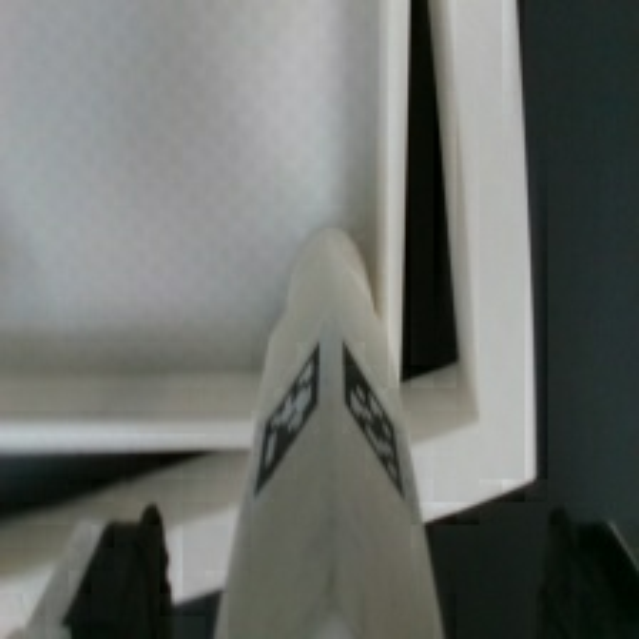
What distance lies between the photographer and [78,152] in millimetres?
175

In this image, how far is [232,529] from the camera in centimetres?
18.0

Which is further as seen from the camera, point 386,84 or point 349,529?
point 386,84

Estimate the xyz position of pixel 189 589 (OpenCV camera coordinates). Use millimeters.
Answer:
(-55, 63, 184)

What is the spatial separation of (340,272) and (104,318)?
0.11 meters

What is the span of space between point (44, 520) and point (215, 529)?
0.293ft

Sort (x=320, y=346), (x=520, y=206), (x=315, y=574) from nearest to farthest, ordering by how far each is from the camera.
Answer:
(x=315, y=574) → (x=320, y=346) → (x=520, y=206)

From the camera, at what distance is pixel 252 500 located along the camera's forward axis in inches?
3.47

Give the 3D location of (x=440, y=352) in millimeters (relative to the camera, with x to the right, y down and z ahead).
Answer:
(51, 9, 196)

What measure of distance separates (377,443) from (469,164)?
74 mm

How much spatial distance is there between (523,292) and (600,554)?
0.09 m

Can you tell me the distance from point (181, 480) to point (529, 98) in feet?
0.55

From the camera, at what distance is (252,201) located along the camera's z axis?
0.18 m

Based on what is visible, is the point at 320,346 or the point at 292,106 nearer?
the point at 320,346

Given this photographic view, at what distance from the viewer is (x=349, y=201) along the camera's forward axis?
0.587ft

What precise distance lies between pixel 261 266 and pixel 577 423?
14.7 cm

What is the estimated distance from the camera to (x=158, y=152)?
17.5cm

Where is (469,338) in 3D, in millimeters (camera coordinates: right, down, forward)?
(55, 5, 172)

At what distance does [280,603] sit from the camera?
7.0 centimetres

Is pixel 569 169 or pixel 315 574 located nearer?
pixel 315 574

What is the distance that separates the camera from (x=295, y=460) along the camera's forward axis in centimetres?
8.9

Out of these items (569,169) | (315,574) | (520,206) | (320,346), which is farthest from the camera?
(569,169)

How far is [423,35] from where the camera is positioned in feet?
0.56
